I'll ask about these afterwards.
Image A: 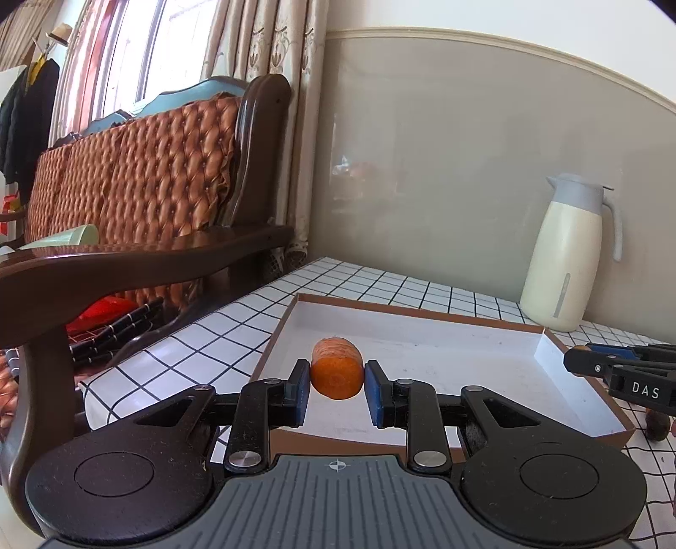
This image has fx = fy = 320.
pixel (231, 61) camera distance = 0.591 m
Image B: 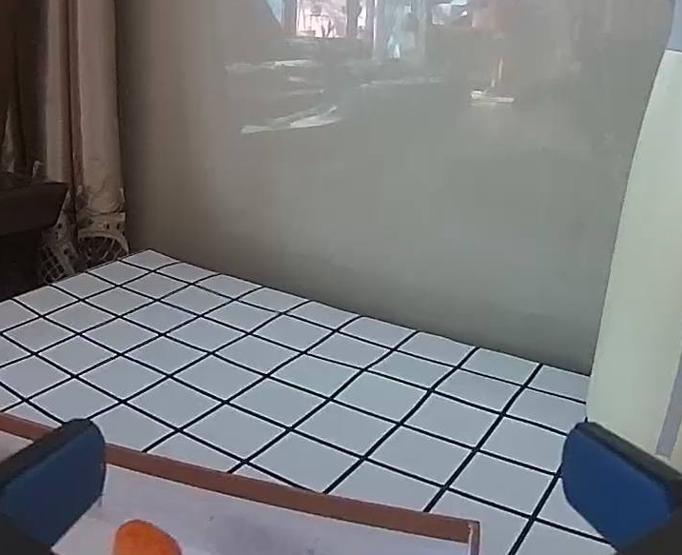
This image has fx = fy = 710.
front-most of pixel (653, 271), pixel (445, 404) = Pixel (653, 271)
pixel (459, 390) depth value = 0.432 m
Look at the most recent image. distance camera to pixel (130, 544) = 0.254 m
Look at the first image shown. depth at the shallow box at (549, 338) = 0.339 m
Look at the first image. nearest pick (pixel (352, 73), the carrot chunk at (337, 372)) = The carrot chunk at (337, 372)
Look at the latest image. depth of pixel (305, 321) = 0.519 m
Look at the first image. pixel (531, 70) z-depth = 0.443 m
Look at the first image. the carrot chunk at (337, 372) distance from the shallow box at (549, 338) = 0.346 m
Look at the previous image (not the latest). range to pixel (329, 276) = 0.584 m
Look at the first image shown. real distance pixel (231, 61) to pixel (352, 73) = 0.304 m
